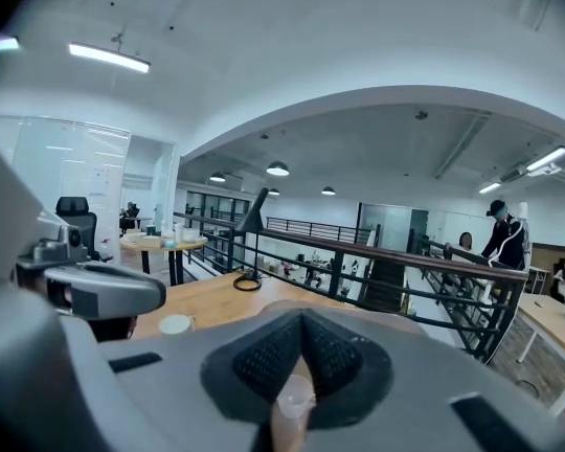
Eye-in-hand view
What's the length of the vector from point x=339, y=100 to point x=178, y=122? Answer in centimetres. Estimated: 327.2 centimetres.
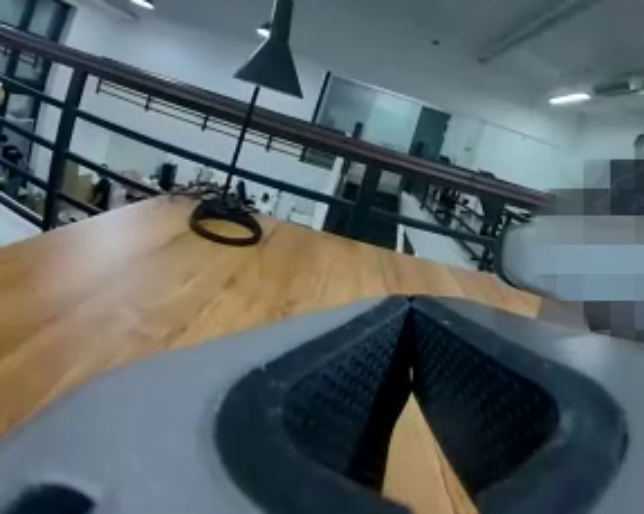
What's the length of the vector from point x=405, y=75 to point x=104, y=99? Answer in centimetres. Estimated: 617.7 centimetres.
